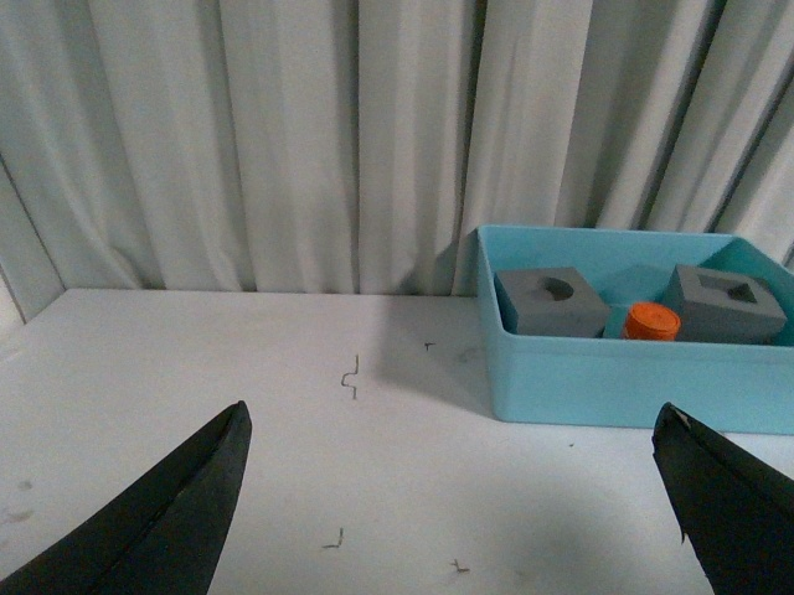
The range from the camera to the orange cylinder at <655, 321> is 0.462 m.
